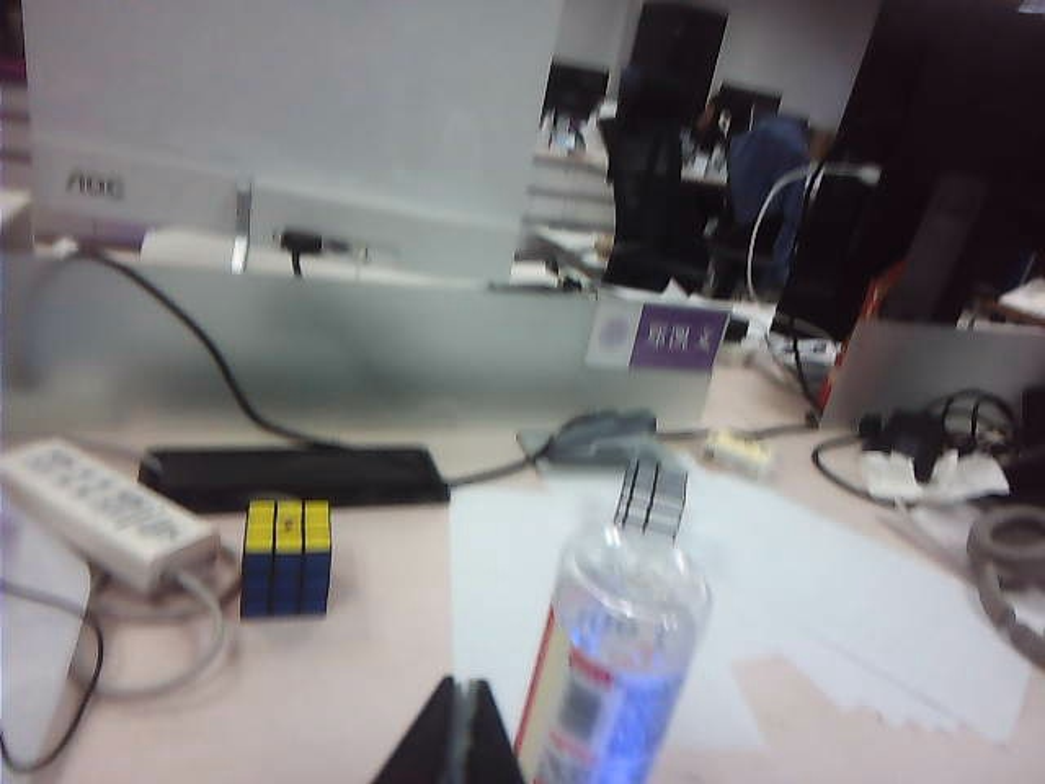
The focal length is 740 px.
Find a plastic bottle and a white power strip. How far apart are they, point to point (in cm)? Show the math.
Plastic bottle: pixel (632, 600), depth: about 28.9 cm
White power strip: pixel (124, 526), depth: about 51.8 cm
Offset in the image plane: about 32.4 cm
Depth offset = 51.8 - 28.9 = 22.9 cm
Distance = sqrt(offset in the image plane^2 + depth offset^2) = sqrt(32.4^2 + 22.9^2) = 39.7 cm
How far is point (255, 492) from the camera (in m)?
0.644
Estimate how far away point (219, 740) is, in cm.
42.9
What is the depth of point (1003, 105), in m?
1.049
